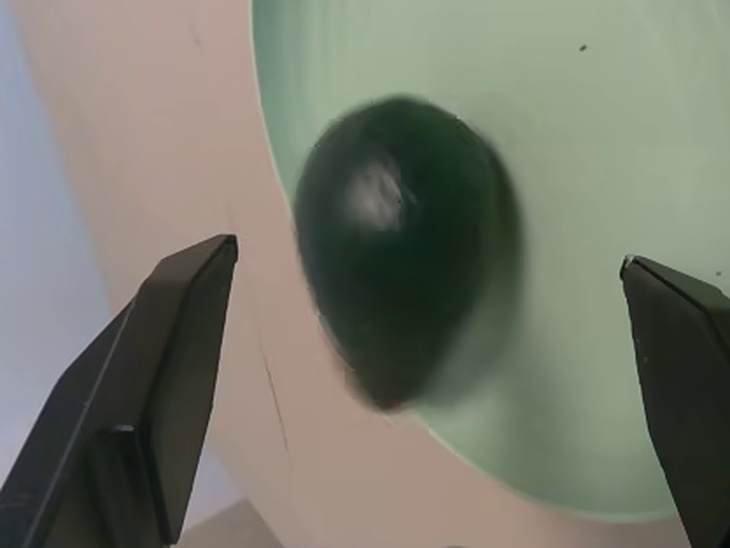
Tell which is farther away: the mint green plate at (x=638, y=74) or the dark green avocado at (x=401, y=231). the dark green avocado
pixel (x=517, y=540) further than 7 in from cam yes
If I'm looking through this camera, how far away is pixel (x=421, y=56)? 19.8 cm
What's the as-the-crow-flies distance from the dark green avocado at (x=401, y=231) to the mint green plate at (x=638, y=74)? 6.7 cm
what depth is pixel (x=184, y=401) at 9.7 cm
